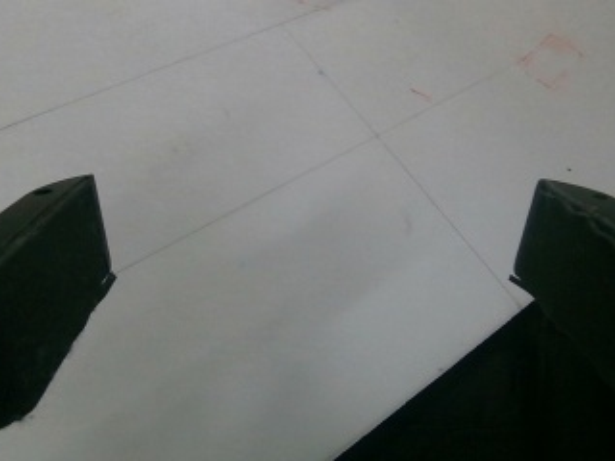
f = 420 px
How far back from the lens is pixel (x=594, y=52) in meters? 0.270 m
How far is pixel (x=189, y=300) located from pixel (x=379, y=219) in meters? 0.093 m
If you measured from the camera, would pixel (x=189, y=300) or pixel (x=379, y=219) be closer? pixel (x=189, y=300)
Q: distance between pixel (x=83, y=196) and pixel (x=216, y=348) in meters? 0.099 m
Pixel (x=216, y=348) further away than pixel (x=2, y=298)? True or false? true
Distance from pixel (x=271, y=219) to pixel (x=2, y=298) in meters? 0.133 m
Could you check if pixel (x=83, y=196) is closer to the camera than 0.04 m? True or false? false
